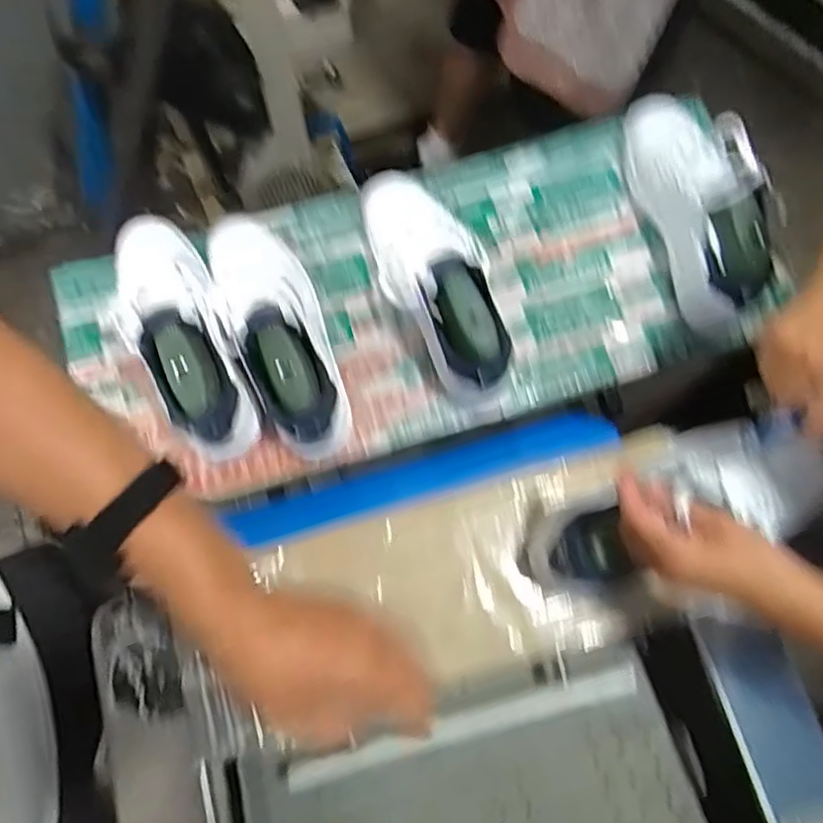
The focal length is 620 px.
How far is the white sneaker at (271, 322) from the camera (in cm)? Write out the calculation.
Edge pixels: (243, 217), (315, 459)
Physical size parallel to the image plane ≈ 26.5 cm
Size in the image = √((315 - 243)² + (459 - 217)²) = 252 px
Distance from the camera = focal length · physical size / size in the image = 620 · 26.5 / 252 = 65.2 cm
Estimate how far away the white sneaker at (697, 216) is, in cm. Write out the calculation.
Edge pixels: (632, 103), (732, 337)
Physical size parallel to the image plane ≈ 28.1 cm
Size in the image = √((732 - 632)² + (337 - 103)²) = 254 px
Distance from the camera = focal length · physical size / size in the image = 620 · 28.1 / 254 = 68.6 cm
